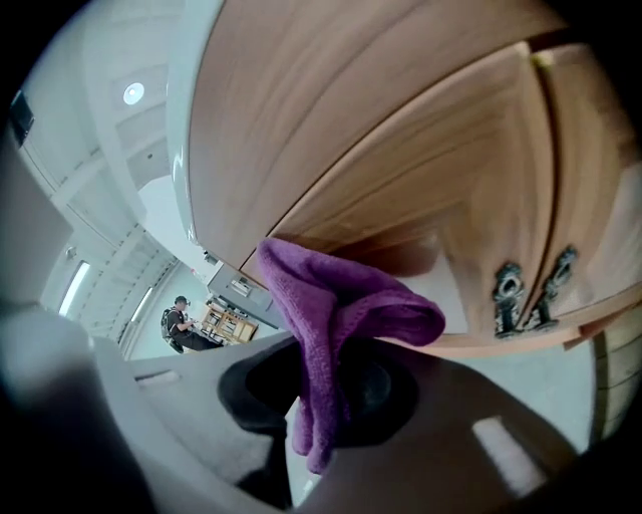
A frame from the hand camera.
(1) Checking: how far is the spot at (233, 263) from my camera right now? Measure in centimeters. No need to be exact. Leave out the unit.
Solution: 20
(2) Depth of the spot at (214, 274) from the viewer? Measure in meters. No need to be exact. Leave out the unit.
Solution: 0.75
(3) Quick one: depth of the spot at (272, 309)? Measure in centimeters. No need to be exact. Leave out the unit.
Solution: 90
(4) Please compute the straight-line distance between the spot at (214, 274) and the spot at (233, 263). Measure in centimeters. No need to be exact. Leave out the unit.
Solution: 74
